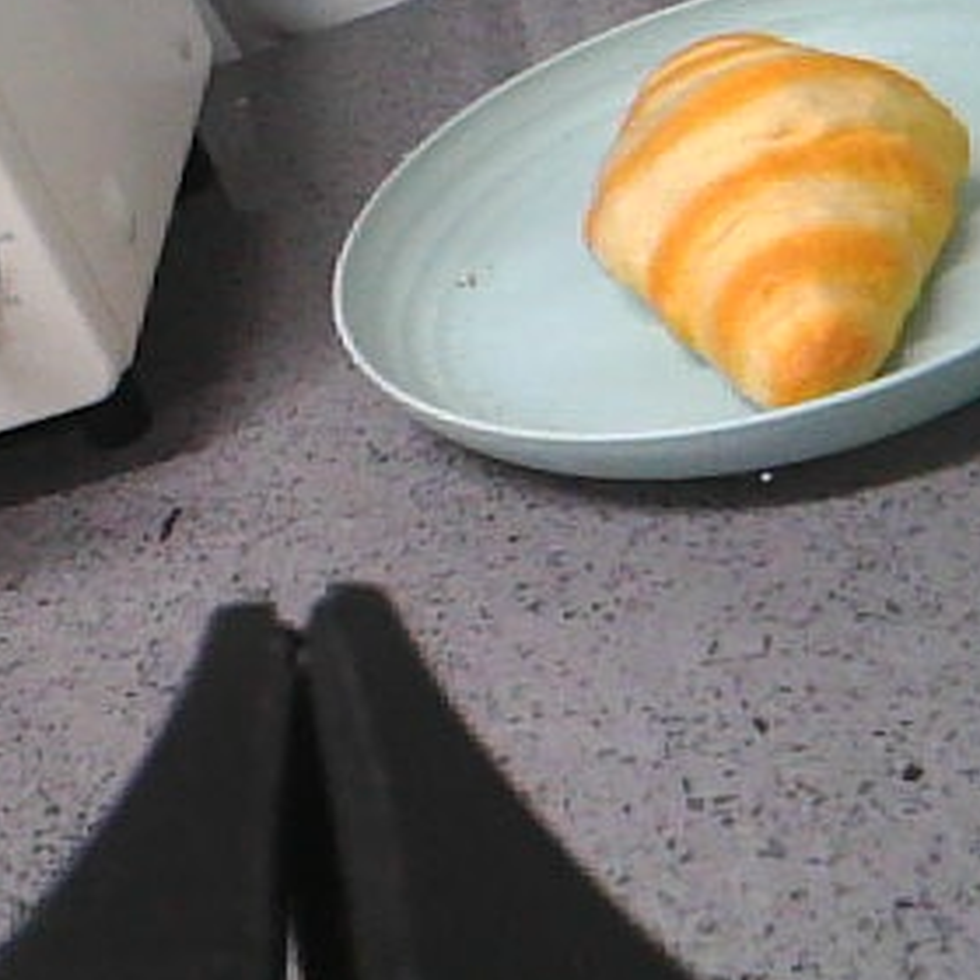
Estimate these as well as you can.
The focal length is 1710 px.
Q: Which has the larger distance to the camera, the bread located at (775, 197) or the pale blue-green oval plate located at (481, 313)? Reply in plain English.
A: Between the pale blue-green oval plate located at (481, 313) and the bread located at (775, 197), the one that lies farther from the camera is the pale blue-green oval plate.
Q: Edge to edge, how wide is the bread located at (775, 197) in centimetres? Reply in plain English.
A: Side to side, the width of the bread located at (775, 197) is about 7.8 centimeters.
